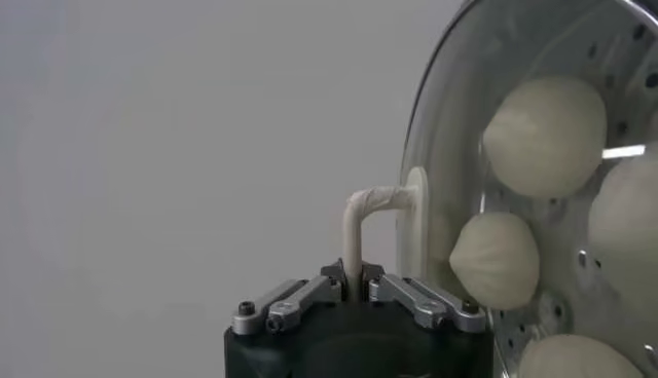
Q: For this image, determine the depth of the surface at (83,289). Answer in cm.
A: 48.8 centimetres
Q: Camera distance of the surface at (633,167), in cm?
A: 11.9 centimetres
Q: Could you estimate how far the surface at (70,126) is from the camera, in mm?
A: 505 millimetres
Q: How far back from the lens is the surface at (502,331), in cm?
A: 26.3 centimetres
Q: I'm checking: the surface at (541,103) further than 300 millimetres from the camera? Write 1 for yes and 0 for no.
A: 0
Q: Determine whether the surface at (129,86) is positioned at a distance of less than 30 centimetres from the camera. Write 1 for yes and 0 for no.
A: 0
